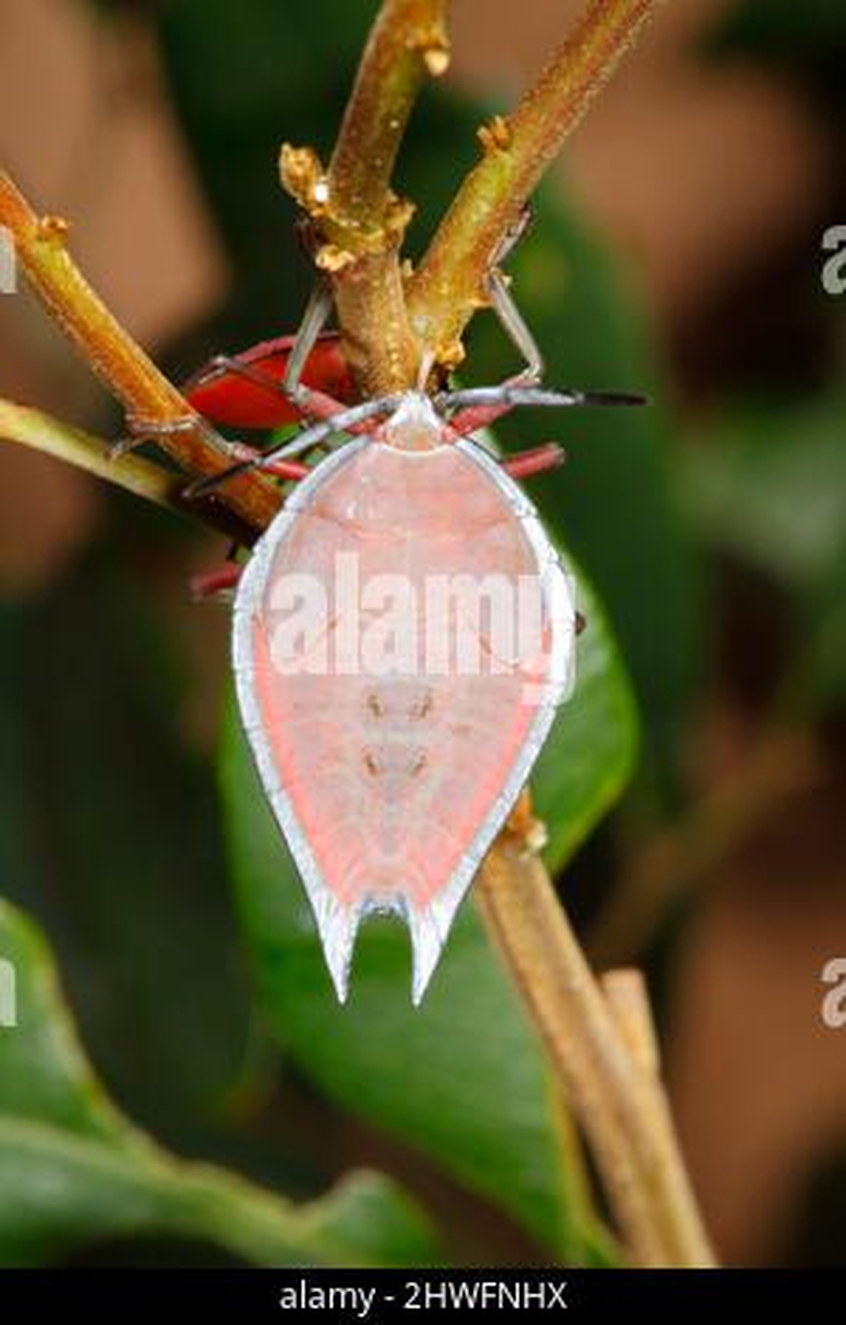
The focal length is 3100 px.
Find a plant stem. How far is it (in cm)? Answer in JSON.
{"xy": [596, 1064], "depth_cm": 11.9}
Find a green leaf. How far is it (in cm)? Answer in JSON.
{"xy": [466, 1005], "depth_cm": 14.1}
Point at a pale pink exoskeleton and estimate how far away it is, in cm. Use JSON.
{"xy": [384, 649], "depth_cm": 10.5}
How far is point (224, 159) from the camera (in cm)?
18.8
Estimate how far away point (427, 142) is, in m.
0.18
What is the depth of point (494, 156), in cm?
10.0
